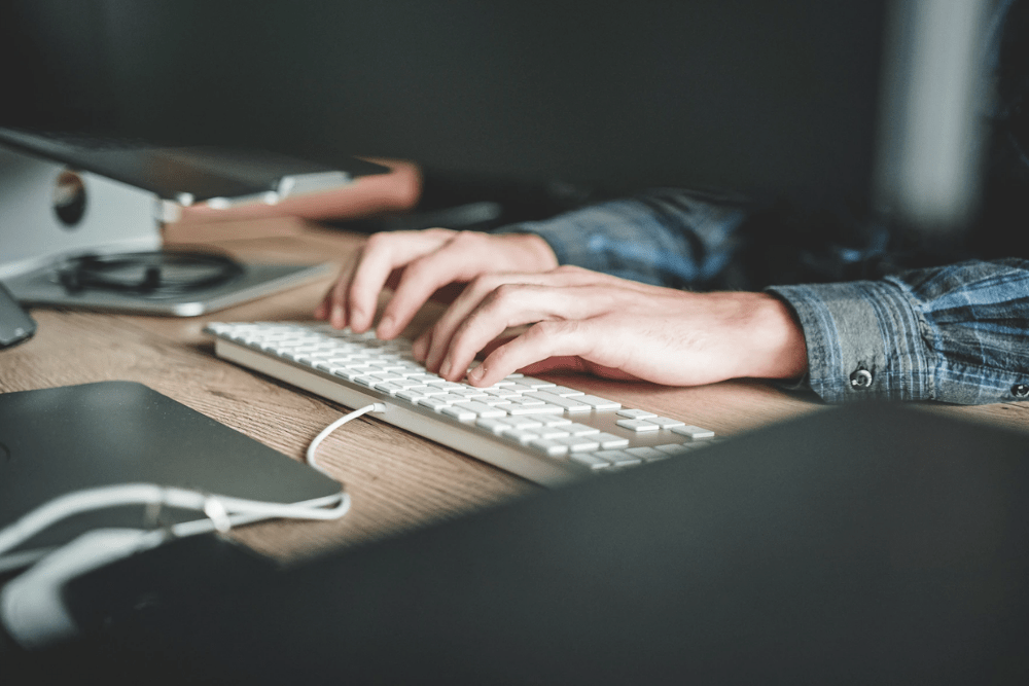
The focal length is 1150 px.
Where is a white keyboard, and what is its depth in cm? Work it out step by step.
Pixel: (460, 412)
Edge pixels: (209, 330), (703, 445)
Size in pixels = sqrt((703 - 209)^2 + (445 - 330)^2) = 507 px
Real size: about 26.0 cm
Distance from the camera = focal length * real size / size in pixels = 1150 * 26.0 / 507 = 59.0 cm
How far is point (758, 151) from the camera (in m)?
0.47
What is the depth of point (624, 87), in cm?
49.6
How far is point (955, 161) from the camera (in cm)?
41.8
